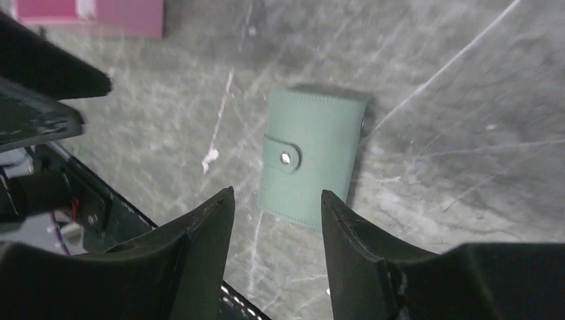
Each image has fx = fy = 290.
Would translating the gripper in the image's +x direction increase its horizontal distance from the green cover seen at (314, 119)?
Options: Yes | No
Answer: No
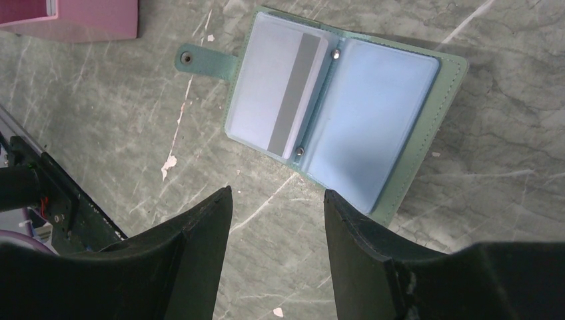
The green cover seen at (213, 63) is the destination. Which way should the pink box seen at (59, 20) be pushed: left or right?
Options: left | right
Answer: right
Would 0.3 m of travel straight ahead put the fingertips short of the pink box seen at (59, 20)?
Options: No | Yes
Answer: No
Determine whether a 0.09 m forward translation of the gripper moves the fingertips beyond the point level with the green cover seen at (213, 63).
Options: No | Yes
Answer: No
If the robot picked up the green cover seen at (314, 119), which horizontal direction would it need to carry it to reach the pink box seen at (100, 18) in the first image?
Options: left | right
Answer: left
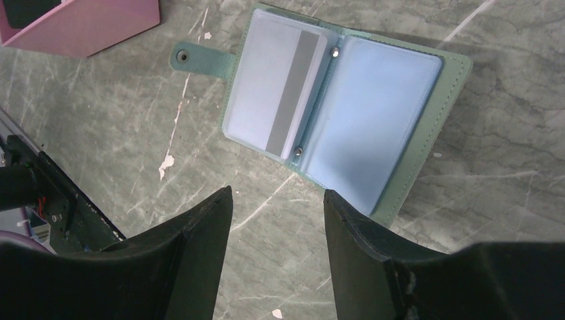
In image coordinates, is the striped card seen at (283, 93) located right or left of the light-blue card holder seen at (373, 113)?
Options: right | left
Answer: left
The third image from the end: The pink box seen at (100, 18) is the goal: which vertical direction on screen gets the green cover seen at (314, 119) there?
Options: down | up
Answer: up
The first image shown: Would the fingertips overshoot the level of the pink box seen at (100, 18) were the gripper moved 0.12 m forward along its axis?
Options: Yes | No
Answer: No
